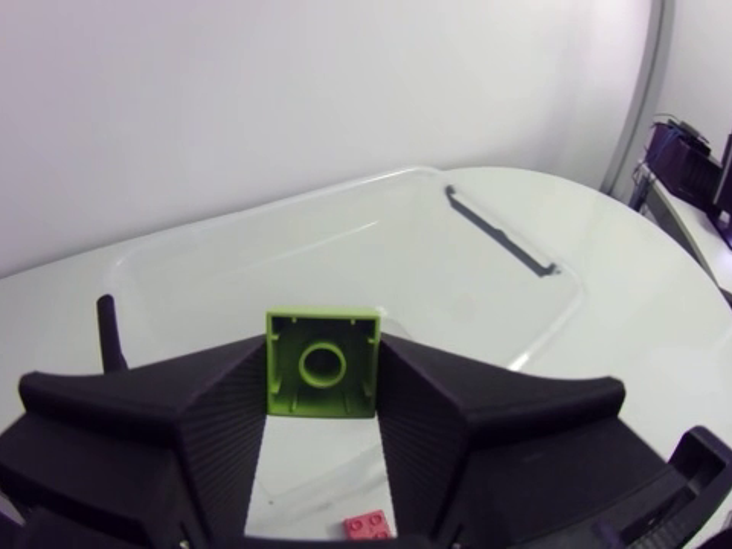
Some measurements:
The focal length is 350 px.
> Now find how far the surface at [109, 357] is from the lime-green brick at pixel [324, 359].
roughly 11.5 centimetres
> Could you estimate how far the lime-green brick at pixel [324, 359] is from the camera?
roughly 10.0 centimetres
> Of the surface at [458, 322] and the surface at [470, 151], which is a longer way from the camera?
the surface at [470, 151]
